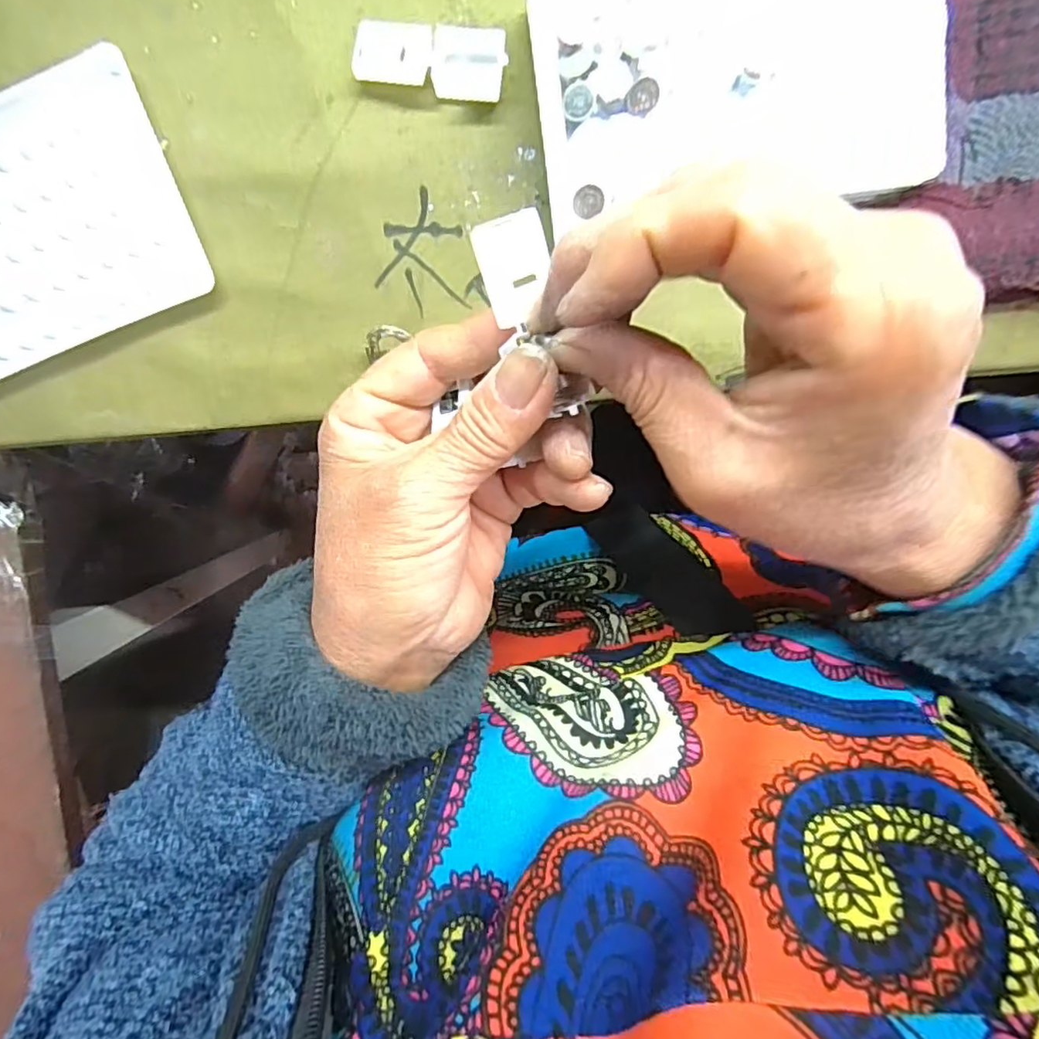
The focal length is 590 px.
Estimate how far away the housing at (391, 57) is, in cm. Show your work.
Edge pixels: (351, 54), (432, 54)
True span ≈ 3.1 cm
Apparent span = 432 − 351 = 81 px
Depth = focal length × true span / apparent span = 590 × 3.1 / 81 = 22.6 cm
